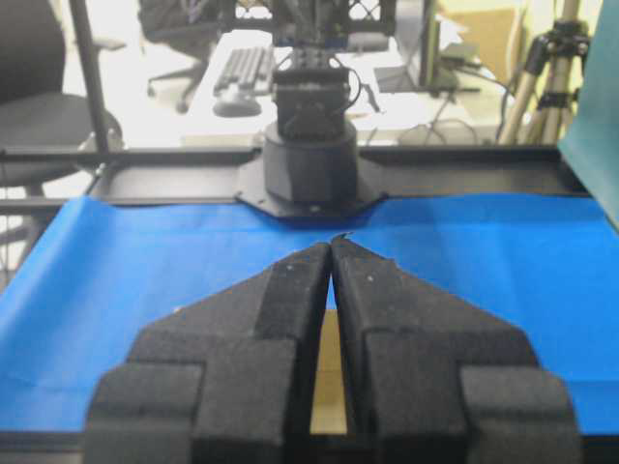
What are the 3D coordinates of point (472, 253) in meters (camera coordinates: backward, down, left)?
(-0.690, 0.014, -0.183)

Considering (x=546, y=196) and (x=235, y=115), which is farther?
(x=235, y=115)

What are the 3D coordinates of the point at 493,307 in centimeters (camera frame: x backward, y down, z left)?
(-61.2, 6.5, -18.3)

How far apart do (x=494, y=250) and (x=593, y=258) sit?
0.344ft

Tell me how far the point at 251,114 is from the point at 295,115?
1.708 ft

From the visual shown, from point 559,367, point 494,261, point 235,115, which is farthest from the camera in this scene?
point 235,115

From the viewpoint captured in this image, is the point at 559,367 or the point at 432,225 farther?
the point at 432,225

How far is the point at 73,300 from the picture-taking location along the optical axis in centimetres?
63.4

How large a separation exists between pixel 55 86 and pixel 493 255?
1.539 metres

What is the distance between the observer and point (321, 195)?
0.747 metres

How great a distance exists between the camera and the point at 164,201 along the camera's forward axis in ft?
2.607

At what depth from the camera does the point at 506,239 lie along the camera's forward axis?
715mm

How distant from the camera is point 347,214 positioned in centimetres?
73.8

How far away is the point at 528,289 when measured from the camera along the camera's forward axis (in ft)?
2.087

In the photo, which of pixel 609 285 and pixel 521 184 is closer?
pixel 609 285

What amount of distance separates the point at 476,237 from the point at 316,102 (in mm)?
236

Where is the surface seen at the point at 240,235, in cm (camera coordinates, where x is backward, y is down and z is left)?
(-73.4, -0.7, 7.6)

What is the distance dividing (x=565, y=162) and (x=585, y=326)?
0.357 metres

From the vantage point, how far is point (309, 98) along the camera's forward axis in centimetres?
68.9

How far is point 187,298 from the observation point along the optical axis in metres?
0.636

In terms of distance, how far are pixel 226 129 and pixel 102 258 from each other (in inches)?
19.86

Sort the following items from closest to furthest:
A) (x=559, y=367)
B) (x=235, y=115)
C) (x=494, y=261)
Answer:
(x=559, y=367) < (x=494, y=261) < (x=235, y=115)

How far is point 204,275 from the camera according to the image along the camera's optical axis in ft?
2.196
